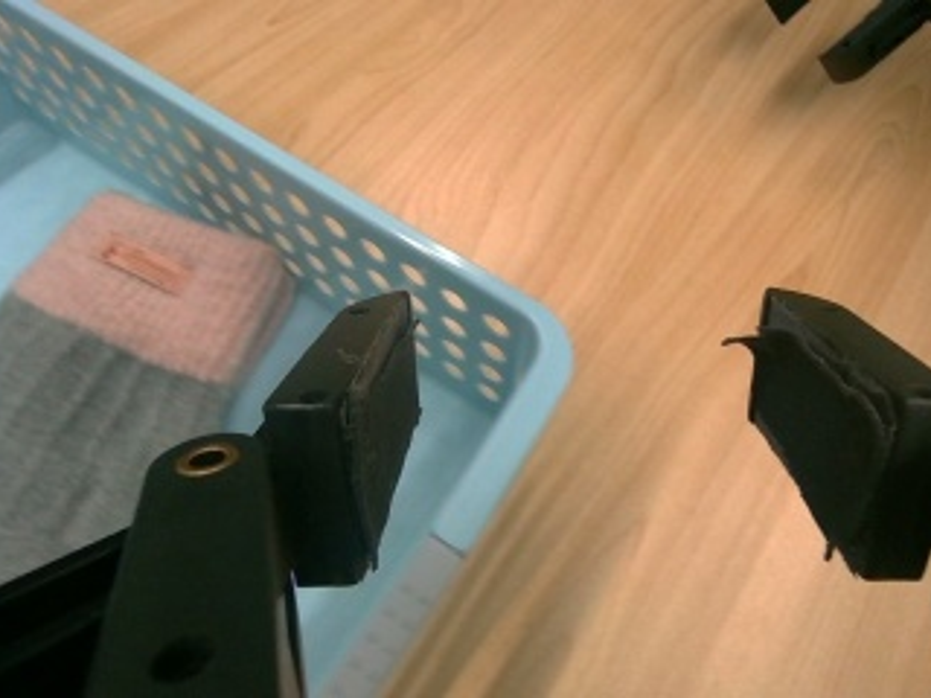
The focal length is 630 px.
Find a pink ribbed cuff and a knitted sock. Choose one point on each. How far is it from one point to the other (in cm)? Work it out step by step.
Pink ribbed cuff: pixel (170, 283), depth ≈ 21.8 cm
Knitted sock: pixel (117, 344), depth ≈ 21.3 cm
Gap across the image ≈ 2.6 cm
Depth gap = 21.8 - 21.3 = 0.5 cm
Distance = √(gap across the image² + depth gap²) = √(2.6² + 0.5²) = 2.6 cm
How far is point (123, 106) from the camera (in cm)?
21.8
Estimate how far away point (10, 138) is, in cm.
28.4
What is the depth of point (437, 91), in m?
0.322
